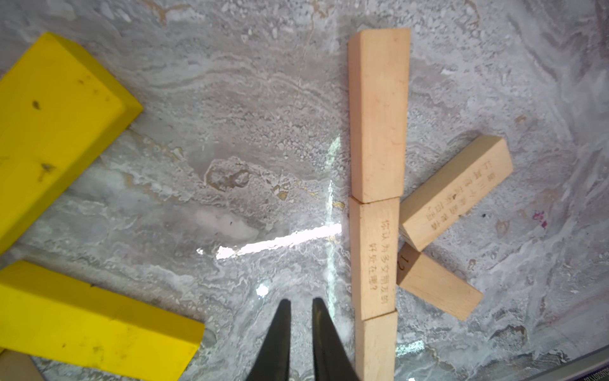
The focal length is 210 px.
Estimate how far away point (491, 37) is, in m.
0.119
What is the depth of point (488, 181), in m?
0.128
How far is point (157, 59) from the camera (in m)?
0.090
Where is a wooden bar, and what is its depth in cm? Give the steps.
Pixel: (481, 167)
Opposite edges: (403, 233), (506, 144)
Size in the image = sqrt((506 - 403)^2 + (233 - 144)^2) = 136 px
Real size: about 7.7 cm
Depth = focal length * real size / size in the image = 210 * 7.7 / 136 = 11.9 cm
